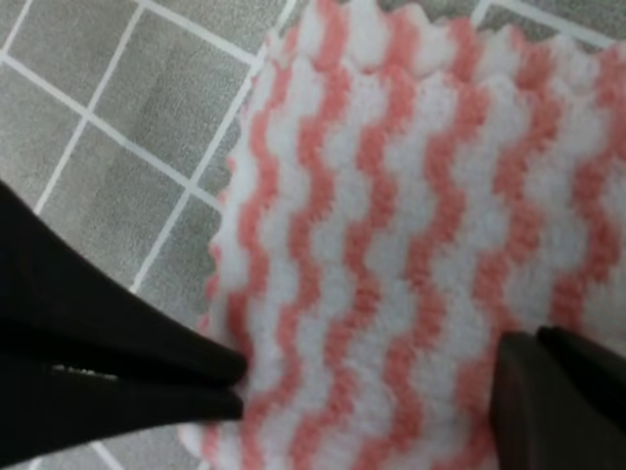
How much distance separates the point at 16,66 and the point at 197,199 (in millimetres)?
91

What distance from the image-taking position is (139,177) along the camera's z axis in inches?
7.15

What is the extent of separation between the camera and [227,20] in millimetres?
174

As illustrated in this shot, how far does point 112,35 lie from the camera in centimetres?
19.1

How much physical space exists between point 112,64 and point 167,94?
0.082 ft

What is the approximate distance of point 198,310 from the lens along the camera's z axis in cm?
16.9

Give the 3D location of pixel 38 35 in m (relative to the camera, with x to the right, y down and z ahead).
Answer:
(-0.090, -0.074, 0.204)

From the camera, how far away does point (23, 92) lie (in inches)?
8.05

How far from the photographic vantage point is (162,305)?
0.571ft

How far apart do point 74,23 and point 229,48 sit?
2.44 inches

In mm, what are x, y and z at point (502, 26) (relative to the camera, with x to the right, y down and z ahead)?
(48, -54, 143)

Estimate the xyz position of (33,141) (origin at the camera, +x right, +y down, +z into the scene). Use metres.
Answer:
(-0.090, -0.037, 0.200)

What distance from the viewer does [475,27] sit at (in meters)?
0.14

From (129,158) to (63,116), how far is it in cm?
3.3

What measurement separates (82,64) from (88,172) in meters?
0.04

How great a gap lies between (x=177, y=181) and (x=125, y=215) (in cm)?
2.1

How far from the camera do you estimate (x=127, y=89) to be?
0.19 metres

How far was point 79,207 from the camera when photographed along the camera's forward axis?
0.620 feet
